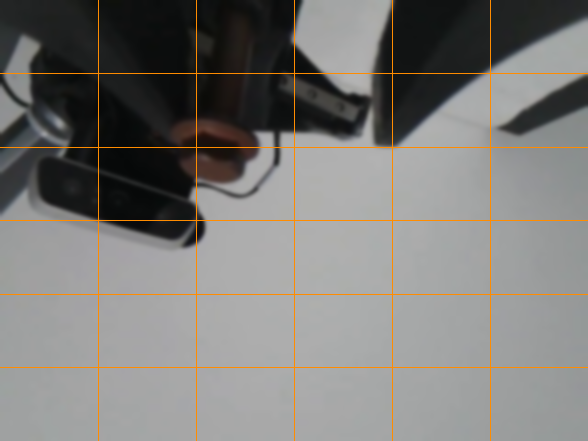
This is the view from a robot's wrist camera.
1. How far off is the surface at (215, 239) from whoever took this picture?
68.7 cm
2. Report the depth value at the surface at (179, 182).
22.5 cm
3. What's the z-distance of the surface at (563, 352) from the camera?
77.1 cm
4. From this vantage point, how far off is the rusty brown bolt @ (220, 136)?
9.8 cm
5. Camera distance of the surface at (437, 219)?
77.2 cm
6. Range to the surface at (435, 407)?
71.1 cm
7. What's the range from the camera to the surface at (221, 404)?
64.1 cm
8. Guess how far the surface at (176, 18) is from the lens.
10.2 cm
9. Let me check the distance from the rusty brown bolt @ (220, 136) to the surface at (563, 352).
84.8 cm
